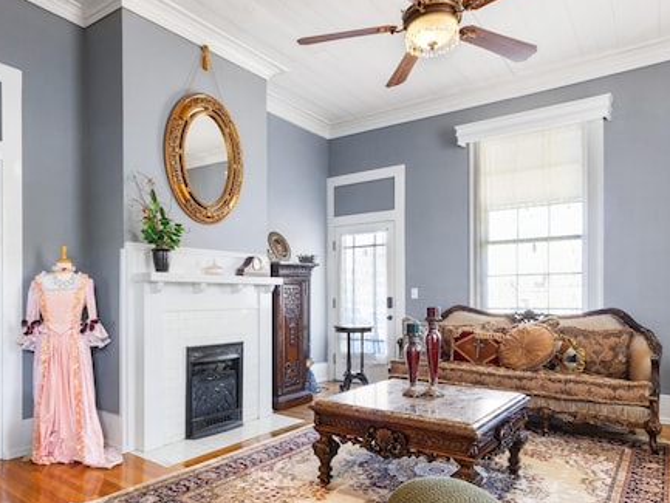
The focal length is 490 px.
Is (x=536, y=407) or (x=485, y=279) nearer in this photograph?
(x=536, y=407)

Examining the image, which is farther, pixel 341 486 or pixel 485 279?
pixel 485 279

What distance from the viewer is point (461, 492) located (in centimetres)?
98

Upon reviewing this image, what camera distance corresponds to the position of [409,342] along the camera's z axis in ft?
9.66

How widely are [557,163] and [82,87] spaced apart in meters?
4.28

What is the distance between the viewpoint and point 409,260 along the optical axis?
5714 millimetres

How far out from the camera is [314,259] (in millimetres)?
5971

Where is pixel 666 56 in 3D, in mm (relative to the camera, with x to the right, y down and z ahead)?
(2843, -1673, 4428)

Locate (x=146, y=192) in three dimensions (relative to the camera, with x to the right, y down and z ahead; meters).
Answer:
(-1.41, -0.44, 3.63)

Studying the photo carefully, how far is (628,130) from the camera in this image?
457 cm

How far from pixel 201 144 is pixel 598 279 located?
3741 millimetres

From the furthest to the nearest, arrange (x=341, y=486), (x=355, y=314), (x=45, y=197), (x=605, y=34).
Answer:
(x=355, y=314)
(x=605, y=34)
(x=45, y=197)
(x=341, y=486)

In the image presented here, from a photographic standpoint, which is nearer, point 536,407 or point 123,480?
point 123,480

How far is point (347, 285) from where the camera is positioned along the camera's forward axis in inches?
245

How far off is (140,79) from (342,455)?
10.0 feet

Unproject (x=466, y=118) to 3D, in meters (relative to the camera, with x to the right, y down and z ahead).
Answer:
(1.42, -1.44, 5.46)

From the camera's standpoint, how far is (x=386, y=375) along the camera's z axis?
5.80 metres

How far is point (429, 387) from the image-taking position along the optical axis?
2.96m

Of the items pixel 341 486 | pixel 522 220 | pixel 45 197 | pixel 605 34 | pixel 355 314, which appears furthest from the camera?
pixel 355 314

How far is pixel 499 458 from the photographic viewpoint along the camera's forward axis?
3.22 metres

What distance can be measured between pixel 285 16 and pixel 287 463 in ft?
11.0

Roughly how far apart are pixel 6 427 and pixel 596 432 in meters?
4.33

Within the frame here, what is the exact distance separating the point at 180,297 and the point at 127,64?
5.73ft
